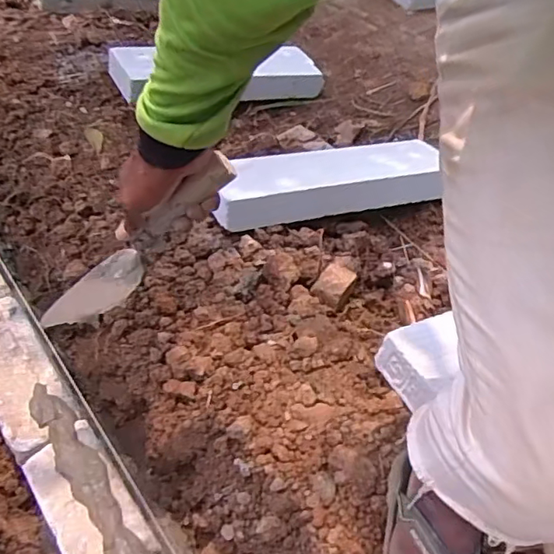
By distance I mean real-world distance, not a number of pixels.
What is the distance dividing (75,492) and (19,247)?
2.304 feet

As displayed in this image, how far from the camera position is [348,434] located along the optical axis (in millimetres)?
830

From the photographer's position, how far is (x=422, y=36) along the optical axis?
1962 millimetres

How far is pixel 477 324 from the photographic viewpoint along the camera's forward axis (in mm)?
369

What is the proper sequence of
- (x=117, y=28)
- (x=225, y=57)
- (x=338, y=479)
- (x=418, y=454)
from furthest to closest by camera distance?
(x=117, y=28) > (x=338, y=479) > (x=418, y=454) > (x=225, y=57)

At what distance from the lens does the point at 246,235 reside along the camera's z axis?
1.170 m

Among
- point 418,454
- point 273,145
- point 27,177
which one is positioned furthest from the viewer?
point 273,145

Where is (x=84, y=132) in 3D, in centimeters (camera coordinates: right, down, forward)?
(-48.2, -36.2, 141.4)

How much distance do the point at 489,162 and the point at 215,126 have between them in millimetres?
233

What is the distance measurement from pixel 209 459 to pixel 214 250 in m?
0.445

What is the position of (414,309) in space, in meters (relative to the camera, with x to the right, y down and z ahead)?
(0.280, 0.066, 1.151)

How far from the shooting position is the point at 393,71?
6.067 feet

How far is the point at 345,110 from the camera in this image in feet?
5.524

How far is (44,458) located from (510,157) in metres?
0.701

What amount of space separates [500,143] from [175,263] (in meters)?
0.843

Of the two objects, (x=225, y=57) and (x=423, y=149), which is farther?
(x=423, y=149)

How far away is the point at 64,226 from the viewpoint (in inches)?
44.33

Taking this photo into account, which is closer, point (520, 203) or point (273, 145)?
point (520, 203)

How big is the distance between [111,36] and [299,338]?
4.981ft

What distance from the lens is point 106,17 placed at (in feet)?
6.713

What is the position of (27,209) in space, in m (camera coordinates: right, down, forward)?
(-0.556, -0.150, 1.258)

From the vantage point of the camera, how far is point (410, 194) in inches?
50.43
